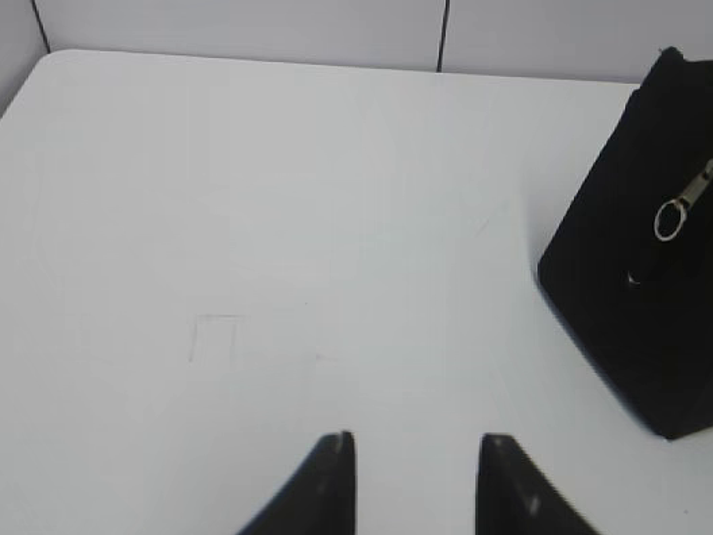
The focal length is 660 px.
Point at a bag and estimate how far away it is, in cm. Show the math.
Position in the image: (677, 269)
Opposite edges: (686, 61), (686, 432)
Apparent size = 432 − 61 = 371 px
Actual size ≈ 19.5 cm
Distance = focal length × actual size ÷ apparent size = 660 × 19.5 ÷ 371 = 34.7 cm
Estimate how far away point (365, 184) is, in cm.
53.2
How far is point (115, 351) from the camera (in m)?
0.402
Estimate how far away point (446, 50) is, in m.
0.637
